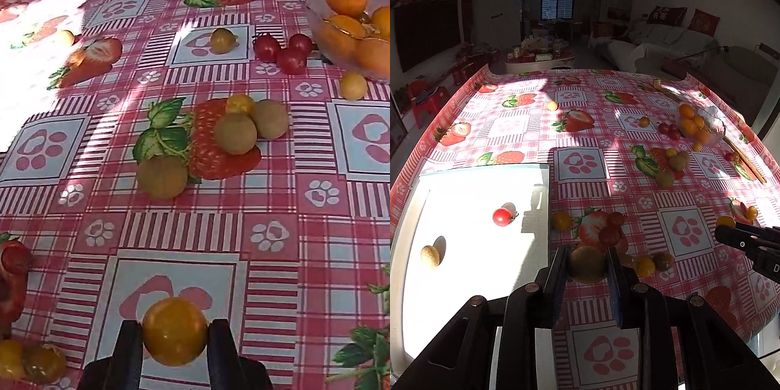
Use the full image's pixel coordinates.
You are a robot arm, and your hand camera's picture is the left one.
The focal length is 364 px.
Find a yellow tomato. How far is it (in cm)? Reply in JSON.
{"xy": [175, 332], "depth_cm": 10.5}
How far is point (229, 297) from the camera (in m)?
0.170
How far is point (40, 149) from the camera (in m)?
0.264
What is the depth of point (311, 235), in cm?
17.4
